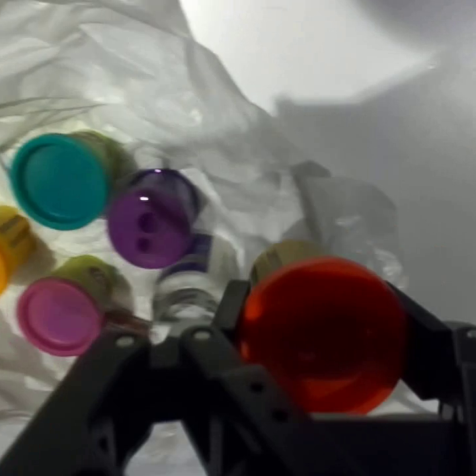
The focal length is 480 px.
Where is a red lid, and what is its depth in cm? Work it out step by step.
Pixel: (324, 336)
Endpoints: (266, 278), (393, 387)
Span in the image = √((393 - 266)² + (387 - 278)²) = 167 px
Real span ≈ 5.3 cm
Distance = focal length × real span / span in the image = 480 × 5.3 / 167 = 15.2 cm
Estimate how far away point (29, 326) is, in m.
0.287
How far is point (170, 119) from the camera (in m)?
0.255
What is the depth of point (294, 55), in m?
0.271
